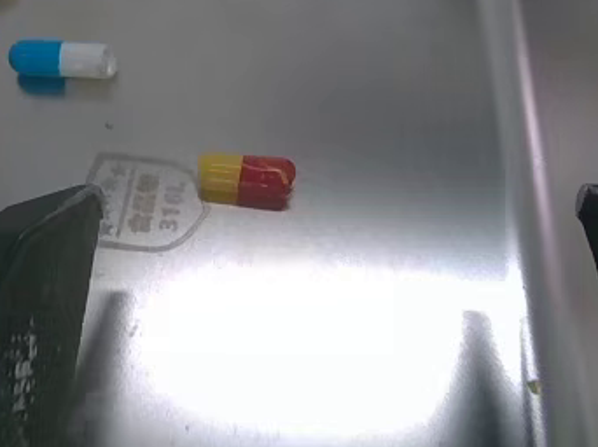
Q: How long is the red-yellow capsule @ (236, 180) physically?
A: 1.8 cm.
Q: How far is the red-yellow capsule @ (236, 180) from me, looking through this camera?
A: 13.3 cm.
